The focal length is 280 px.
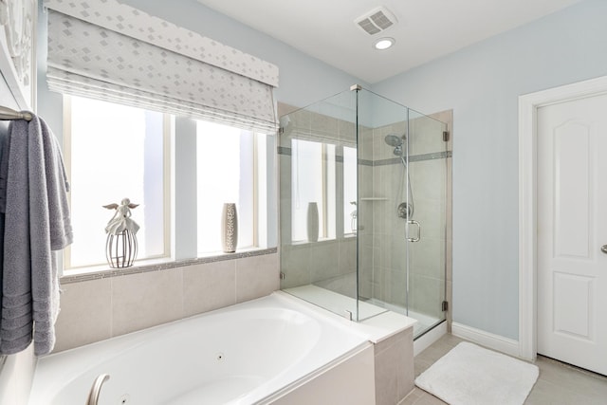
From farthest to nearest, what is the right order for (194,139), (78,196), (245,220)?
(245,220), (194,139), (78,196)

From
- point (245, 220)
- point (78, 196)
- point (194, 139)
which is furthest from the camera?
point (245, 220)

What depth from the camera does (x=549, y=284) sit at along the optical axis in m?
2.15

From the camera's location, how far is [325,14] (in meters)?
2.04

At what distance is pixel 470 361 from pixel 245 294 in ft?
5.90

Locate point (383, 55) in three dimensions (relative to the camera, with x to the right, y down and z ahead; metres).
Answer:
(0.75, -1.38, 2.62)

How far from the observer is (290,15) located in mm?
2043

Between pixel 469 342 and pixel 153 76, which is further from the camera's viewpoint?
pixel 469 342

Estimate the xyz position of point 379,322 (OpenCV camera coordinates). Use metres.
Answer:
(0.49, 0.77, 1.79)

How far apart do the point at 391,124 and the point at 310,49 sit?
984 mm

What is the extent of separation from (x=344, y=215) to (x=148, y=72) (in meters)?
1.52

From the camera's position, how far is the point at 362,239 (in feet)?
6.57

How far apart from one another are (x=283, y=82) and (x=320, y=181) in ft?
3.07

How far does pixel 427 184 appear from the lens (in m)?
2.57

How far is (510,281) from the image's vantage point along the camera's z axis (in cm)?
227

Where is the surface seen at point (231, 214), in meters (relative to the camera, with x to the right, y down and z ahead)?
(-0.53, 0.09, 2.08)

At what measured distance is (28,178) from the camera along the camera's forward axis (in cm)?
65

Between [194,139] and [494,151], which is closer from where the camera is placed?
[194,139]

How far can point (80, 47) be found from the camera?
1.44 meters

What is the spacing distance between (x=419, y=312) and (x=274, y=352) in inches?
54.9

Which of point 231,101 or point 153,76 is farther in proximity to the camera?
point 231,101

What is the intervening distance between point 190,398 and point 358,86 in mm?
2134

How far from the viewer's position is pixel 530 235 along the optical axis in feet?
7.06
